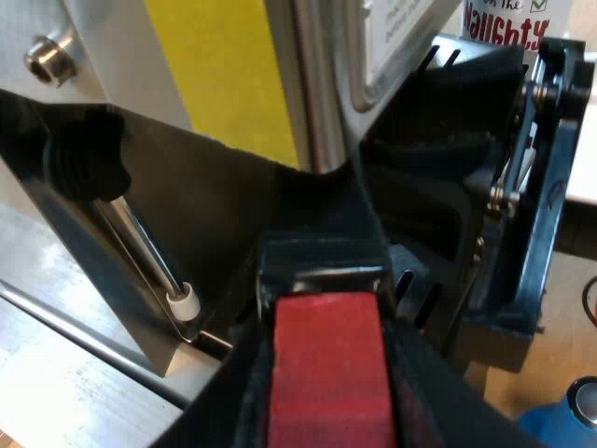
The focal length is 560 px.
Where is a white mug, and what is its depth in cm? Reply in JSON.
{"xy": [504, 23], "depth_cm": 41.9}
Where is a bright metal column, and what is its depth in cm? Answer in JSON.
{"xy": [322, 93], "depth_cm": 9.3}
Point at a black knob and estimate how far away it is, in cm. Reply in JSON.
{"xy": [84, 154], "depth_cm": 18.1}
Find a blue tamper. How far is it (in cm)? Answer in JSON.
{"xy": [569, 415], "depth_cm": 23.0}
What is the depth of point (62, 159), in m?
0.176
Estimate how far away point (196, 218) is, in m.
0.255
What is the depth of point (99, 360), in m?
0.285
